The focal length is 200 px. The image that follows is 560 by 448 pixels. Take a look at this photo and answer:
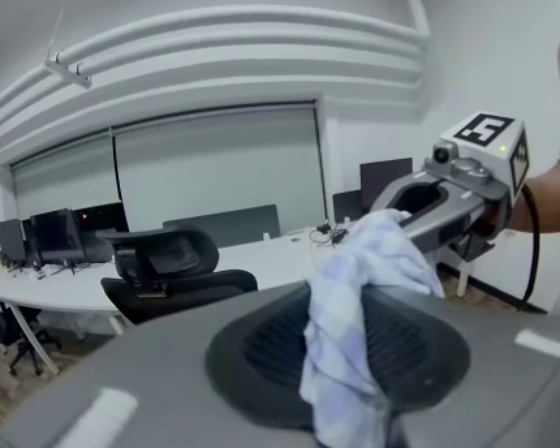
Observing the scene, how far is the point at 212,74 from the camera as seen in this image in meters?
1.165

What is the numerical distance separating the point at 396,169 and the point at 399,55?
90.7 centimetres

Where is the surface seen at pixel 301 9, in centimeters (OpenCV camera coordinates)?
(3.9, -104.7, 63.0)

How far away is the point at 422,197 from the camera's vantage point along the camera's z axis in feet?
0.562

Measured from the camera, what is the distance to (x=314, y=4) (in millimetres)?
976

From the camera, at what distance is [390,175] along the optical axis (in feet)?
4.251

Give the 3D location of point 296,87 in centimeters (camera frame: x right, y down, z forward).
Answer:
(8.1, -100.5, 124.8)

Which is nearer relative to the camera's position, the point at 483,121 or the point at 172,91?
the point at 483,121

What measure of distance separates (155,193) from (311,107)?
1.516 metres

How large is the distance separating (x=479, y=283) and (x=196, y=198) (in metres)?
2.547

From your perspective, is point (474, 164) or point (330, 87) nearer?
point (474, 164)

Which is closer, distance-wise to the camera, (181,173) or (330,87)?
(330,87)

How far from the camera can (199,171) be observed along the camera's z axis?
1.575 metres

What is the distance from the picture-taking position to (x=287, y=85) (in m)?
1.236

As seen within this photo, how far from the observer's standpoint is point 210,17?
24.75 inches

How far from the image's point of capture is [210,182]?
1608 mm

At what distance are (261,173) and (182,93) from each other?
2.818 ft
